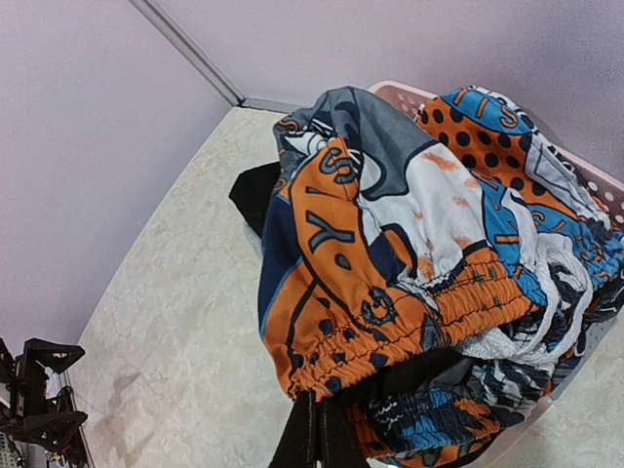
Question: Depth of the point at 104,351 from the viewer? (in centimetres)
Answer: It's 51.0 cm away.

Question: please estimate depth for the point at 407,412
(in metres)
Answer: The depth is 0.099 m.

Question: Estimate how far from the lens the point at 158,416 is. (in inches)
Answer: It's roughly 14.7 in from the lens.

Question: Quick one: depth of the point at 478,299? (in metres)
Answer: 0.100 m from the camera.

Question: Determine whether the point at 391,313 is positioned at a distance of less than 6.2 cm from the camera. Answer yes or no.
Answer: no

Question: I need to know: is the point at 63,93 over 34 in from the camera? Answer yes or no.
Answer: no

